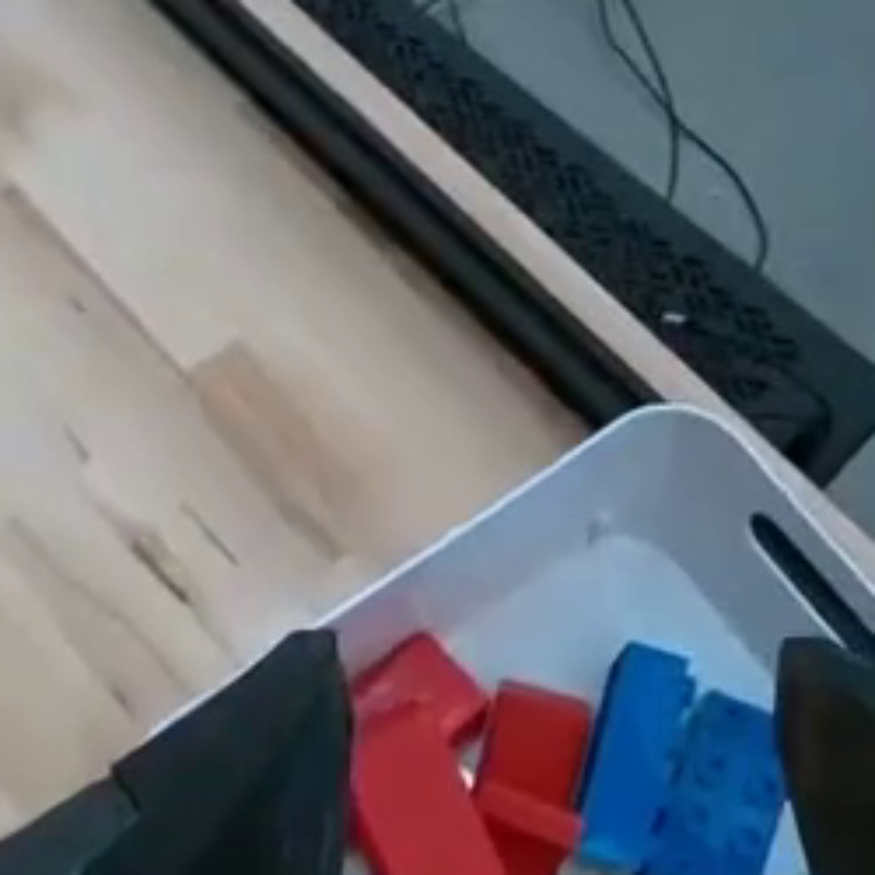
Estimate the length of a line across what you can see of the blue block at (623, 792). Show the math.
Physical size ≈ 6.3 cm
Edges: (604, 868), (658, 654)
Apparent size = √((658 - 604)² + (868 - 654)²) = 221 px
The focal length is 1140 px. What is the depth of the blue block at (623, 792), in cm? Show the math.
Distance = focal length × physical size / apparent size = 1140 × 6.3 / 221 = 32.5 cm
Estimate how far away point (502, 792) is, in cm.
31.1
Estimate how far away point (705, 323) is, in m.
0.744
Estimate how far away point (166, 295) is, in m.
0.423
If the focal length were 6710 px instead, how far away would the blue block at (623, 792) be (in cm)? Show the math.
Distance = focal length × physical size / apparent size = 6710 × 6.3 / 221 = 191.3 cm
